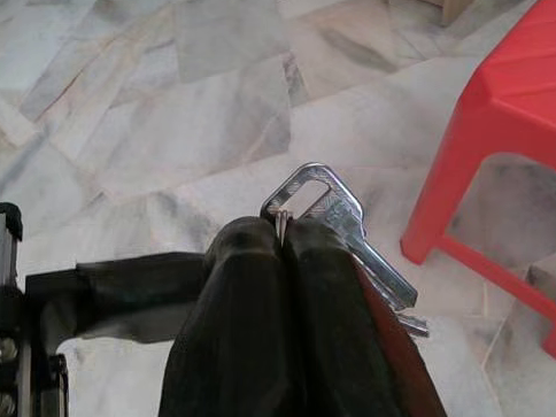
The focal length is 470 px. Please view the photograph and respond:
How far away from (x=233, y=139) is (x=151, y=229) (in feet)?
0.950

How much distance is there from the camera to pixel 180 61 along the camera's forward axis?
1.292 m

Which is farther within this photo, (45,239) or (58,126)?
(58,126)

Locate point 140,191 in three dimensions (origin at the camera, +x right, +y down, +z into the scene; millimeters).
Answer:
(-334, -41, 1104)

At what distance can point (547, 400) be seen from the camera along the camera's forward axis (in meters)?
0.755

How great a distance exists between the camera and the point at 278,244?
83 mm

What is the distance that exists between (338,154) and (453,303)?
0.392m

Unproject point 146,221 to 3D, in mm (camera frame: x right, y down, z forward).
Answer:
(-306, 29, 1058)

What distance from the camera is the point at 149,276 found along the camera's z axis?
0.431ft

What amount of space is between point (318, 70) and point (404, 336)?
1.165 m

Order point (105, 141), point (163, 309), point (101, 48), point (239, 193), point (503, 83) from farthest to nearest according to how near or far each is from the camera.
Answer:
point (101, 48) > point (105, 141) > point (239, 193) > point (503, 83) > point (163, 309)

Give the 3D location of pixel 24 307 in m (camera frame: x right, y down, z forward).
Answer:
(-0.062, 0.024, 0.111)

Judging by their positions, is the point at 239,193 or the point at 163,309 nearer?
the point at 163,309

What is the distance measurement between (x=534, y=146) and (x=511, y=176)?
0.490 m

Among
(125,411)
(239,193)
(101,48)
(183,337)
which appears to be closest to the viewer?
(183,337)

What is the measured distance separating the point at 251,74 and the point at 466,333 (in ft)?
2.628

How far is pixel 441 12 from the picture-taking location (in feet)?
3.897

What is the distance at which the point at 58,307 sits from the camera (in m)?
0.119

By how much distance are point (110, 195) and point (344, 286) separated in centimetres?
113.3

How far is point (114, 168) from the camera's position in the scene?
1.158 m

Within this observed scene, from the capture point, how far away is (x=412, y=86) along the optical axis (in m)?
1.090

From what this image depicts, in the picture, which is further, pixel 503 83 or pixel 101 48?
pixel 101 48

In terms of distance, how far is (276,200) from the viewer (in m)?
0.125
